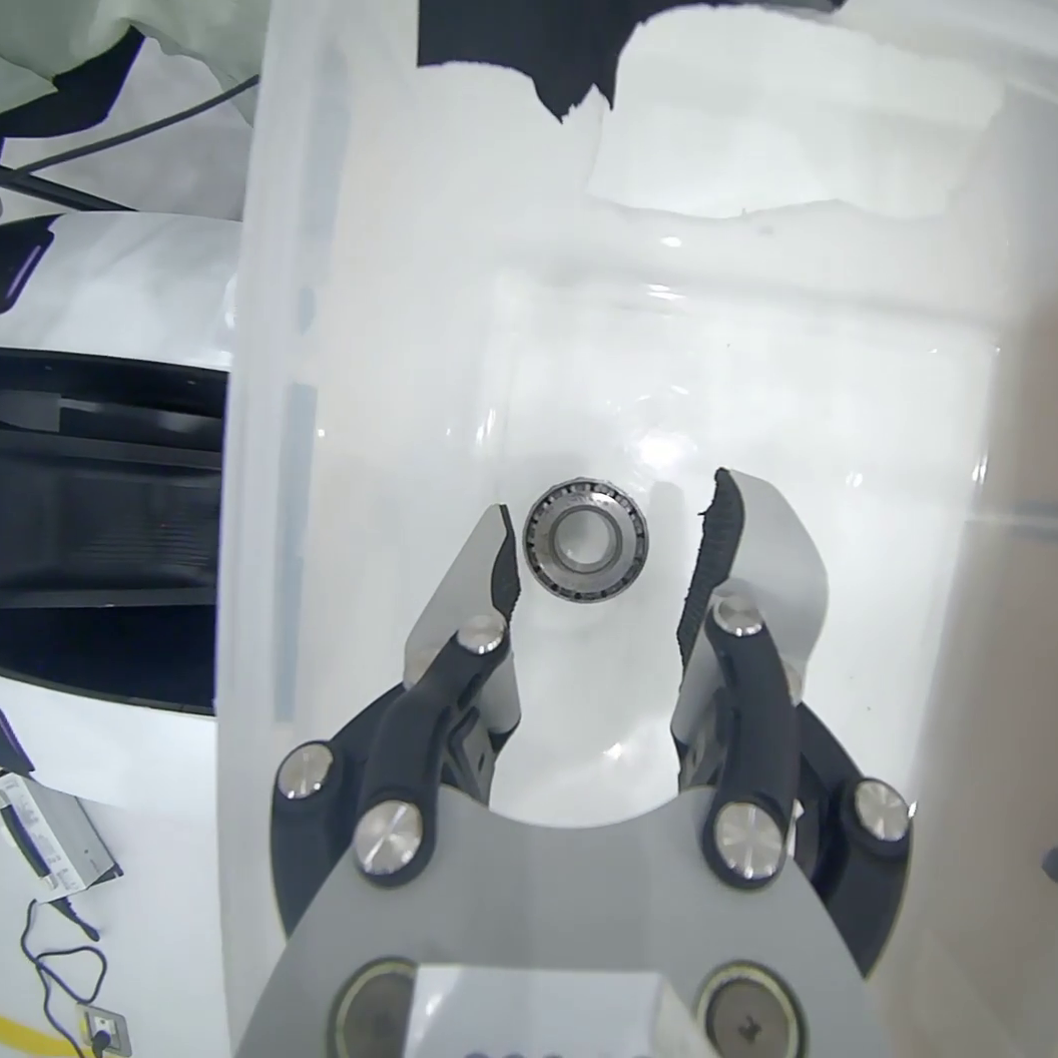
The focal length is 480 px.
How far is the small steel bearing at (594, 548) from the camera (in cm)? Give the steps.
Real size ≈ 3.7 cm
Edges: (535, 506), (636, 577)
Size in the image = √((636 - 535)² + (577 - 506)²) = 123 px
Distance from the camera = focal length × real size / size in the image = 480 × 3.7 / 123 = 14.4 cm
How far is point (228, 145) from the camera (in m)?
0.68
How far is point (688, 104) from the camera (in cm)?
15.0
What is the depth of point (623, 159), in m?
0.15
